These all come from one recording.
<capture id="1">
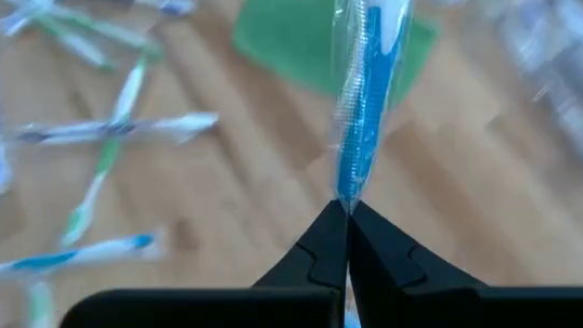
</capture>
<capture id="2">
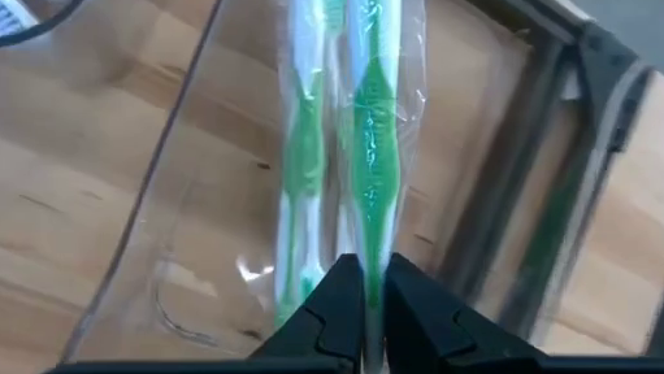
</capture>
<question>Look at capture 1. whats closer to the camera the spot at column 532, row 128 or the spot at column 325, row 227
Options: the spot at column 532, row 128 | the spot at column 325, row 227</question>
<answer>the spot at column 325, row 227</answer>
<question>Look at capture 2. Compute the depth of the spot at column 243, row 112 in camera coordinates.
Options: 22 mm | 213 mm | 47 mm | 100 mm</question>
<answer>213 mm</answer>
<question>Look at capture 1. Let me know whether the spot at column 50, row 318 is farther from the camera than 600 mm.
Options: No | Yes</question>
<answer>No</answer>
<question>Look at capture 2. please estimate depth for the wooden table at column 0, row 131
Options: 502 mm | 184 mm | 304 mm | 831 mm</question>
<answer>184 mm</answer>
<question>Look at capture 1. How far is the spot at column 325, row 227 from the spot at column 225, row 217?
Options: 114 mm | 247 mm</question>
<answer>247 mm</answer>
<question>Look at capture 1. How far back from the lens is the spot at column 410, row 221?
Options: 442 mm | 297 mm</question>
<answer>297 mm</answer>
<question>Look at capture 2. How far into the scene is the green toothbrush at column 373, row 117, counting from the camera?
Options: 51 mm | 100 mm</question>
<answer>100 mm</answer>
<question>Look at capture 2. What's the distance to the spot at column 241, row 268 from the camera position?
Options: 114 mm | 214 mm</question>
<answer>214 mm</answer>
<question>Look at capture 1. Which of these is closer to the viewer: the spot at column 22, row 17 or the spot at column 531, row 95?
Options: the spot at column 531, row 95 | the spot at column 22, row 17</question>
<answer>the spot at column 531, row 95</answer>
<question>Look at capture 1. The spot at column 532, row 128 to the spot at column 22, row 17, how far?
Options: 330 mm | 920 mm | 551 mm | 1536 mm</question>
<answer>551 mm</answer>
